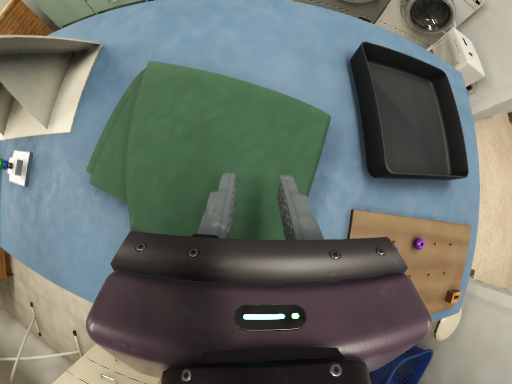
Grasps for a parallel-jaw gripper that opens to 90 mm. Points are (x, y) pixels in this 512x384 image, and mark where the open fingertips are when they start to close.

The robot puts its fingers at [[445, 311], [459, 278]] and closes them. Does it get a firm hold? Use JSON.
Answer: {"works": true}

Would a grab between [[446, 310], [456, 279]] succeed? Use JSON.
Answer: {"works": true}

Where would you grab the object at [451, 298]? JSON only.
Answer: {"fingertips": [[448, 305], [454, 284]]}

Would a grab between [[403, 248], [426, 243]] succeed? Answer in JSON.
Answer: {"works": true}

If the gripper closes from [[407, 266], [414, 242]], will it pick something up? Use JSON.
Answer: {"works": false, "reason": "finger_hits_object"}

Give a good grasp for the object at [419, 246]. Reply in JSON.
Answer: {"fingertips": [[412, 255], [418, 231]]}

